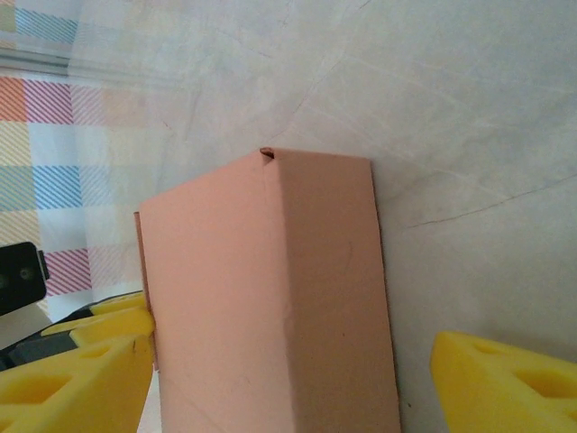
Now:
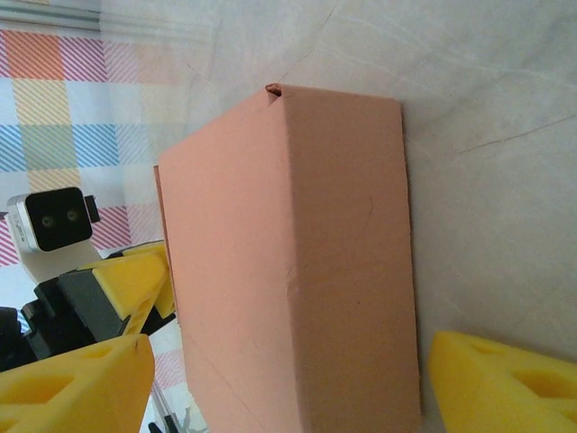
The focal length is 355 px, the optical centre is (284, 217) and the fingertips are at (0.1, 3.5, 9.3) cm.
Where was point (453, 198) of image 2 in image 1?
[405, 262]
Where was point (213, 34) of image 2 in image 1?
[191, 100]
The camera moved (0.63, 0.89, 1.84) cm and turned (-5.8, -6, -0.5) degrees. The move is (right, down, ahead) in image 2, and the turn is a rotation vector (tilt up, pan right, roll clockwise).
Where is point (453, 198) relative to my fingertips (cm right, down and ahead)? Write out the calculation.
Match in image 1: (405, 262)
Lens distortion: small
With the camera's turn undone = (405, 262) rotated by (5.8, 6, 0.5) degrees = (447, 228)
Parallax in y = 228 − 198 = 30 px
Pixels from centre = 228 − 217 = 11 px
Depth = (focal length × move down − pixels from centre × move ahead) ÷ parallax = (355 × 0.89 − 11 × 1.84) ÷ 30 = (315.95 − 20.24) ÷ 30 = 295.71 ÷ 30 = 9.9 cm
Right of the camera = (x − centre x) × depth ÷ focal length = (453 − 284) × 9.9 ÷ 355 = 4.7 cm
Down from the camera = (y − centre y) × depth ÷ focal length = (198 − 217) × 9.9 ÷ 355 = -0.5 cm
From the fingertips = (right, down, depth) − fingertips = (4.7, -0.5, 9.9) − (0.1, 3.5, 9.3) = (4.6, -4.0, 0.6) cm
If I closed now, would that point be between the fingertips? no
